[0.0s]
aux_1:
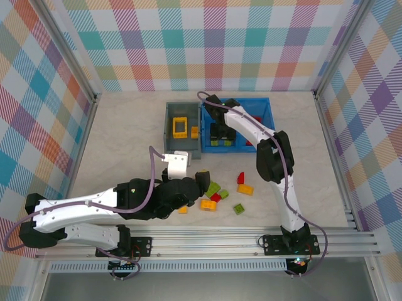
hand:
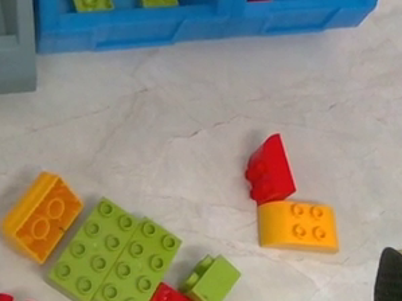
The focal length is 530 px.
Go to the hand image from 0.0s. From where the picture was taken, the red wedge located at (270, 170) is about 39.6 cm away.
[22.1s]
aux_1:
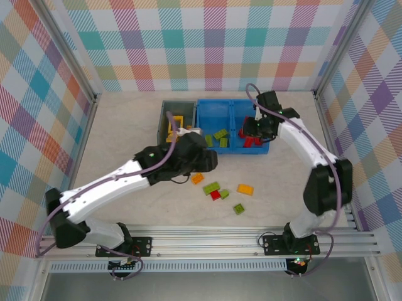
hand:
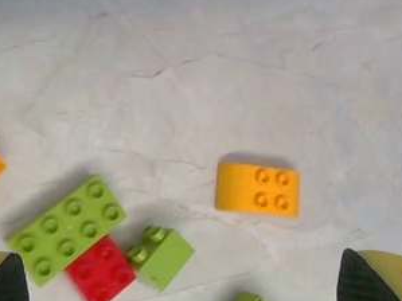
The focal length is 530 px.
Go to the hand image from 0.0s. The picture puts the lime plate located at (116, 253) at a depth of 34.4 cm.
